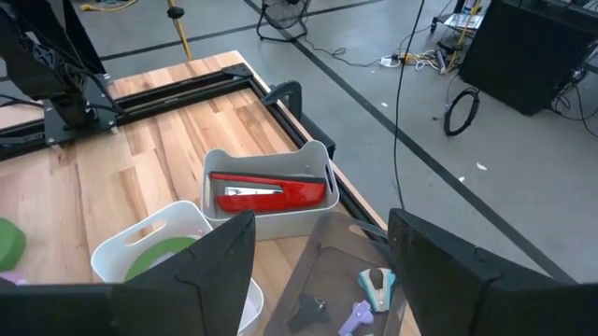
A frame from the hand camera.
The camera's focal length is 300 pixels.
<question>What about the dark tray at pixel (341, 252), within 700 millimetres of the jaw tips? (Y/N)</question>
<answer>Y</answer>
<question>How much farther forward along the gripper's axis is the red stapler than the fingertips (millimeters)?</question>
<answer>342 millimetres</answer>
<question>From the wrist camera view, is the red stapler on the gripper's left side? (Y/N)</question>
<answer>Y</answer>
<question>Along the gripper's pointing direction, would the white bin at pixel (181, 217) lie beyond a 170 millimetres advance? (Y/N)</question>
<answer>Y</answer>
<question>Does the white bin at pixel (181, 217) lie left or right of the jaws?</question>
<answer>Left</answer>
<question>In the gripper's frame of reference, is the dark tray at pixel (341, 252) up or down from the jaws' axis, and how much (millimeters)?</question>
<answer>224 millimetres down</answer>
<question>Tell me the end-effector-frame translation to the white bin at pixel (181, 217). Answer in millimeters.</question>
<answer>176 millimetres to the left, then 161 millimetres down, then 284 millimetres forward</answer>
